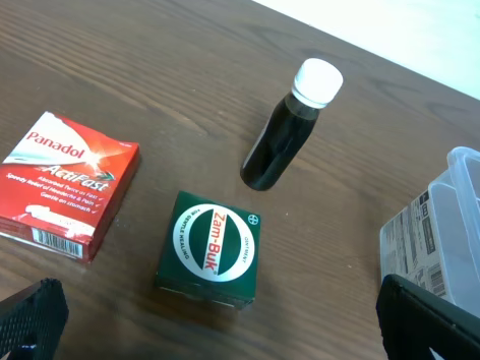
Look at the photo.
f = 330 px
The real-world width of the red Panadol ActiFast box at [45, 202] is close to 74 millimeters.
